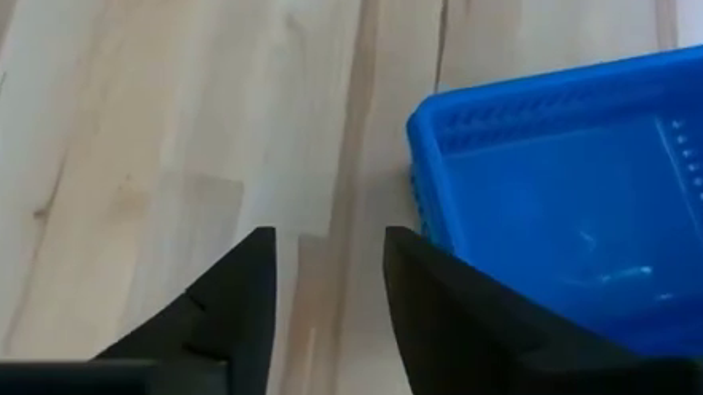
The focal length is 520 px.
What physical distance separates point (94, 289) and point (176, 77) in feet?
0.357

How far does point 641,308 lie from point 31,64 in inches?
12.41

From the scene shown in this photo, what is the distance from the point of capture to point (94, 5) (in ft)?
0.831

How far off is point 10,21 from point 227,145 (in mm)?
130

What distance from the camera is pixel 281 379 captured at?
0.234 m

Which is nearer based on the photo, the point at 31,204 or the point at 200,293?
the point at 200,293

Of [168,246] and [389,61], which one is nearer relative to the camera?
[168,246]

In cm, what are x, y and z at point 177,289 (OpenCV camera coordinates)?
(-7.9, 4.2, 23.4)

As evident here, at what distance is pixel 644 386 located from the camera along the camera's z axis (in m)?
0.046

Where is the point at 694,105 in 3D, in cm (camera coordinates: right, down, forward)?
(15.4, -4.2, 25.3)

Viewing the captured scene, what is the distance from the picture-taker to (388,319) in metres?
0.247

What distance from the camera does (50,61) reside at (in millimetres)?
244

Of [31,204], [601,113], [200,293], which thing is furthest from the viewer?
[601,113]

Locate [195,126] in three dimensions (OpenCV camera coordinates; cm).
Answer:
(-7.7, -3.5, 25.0)

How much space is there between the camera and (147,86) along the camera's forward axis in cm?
25.0

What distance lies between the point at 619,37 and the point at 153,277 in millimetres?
273

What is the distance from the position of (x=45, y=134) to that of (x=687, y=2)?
1.152 feet

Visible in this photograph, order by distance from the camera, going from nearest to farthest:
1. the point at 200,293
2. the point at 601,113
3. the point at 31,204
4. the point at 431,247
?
the point at 200,293
the point at 431,247
the point at 31,204
the point at 601,113

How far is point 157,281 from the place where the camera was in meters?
0.233

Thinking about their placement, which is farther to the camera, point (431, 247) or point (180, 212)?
point (180, 212)

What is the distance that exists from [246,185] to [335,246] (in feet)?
0.168

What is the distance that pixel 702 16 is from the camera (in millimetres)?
307

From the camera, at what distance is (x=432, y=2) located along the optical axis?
0.930ft
